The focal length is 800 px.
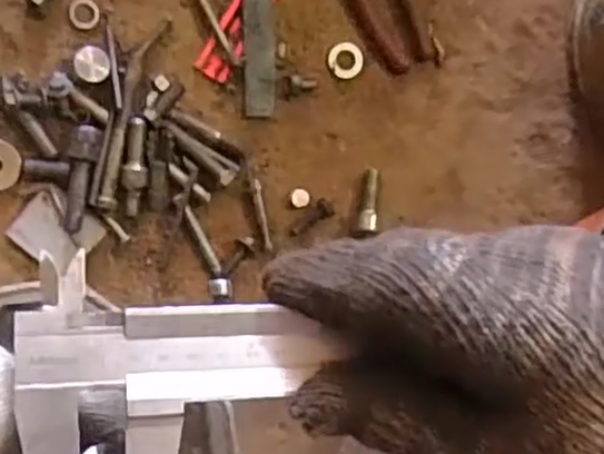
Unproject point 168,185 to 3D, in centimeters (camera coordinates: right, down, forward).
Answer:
(-8.4, -2.6, 49.6)

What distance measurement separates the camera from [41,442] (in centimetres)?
24.6

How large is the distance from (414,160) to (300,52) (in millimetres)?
105

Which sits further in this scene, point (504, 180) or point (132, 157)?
point (504, 180)

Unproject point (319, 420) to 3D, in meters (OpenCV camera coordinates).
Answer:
(0.006, 0.063, 0.261)

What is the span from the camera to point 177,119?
49.1 centimetres

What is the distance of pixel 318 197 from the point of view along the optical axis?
0.526 metres

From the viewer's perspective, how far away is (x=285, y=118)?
1.713 feet

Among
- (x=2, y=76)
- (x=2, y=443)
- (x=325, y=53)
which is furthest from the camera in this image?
(x=325, y=53)

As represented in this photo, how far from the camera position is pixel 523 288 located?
23.7cm

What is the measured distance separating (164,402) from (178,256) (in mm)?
253

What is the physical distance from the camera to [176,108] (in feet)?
1.619

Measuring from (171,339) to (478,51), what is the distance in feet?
1.190

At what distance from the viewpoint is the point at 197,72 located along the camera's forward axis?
50.8 centimetres

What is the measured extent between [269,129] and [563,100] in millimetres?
208

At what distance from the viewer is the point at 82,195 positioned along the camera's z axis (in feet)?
1.575

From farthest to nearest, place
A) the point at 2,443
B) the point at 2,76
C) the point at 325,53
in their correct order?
the point at 325,53
the point at 2,76
the point at 2,443

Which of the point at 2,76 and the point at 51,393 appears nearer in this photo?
the point at 51,393

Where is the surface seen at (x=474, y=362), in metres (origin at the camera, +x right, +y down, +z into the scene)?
(0.050, 0.039, 0.236)

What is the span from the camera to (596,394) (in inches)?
9.27

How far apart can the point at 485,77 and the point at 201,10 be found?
196 mm

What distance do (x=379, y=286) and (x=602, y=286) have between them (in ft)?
0.234

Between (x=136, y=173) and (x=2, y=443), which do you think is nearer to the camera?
(x=2, y=443)
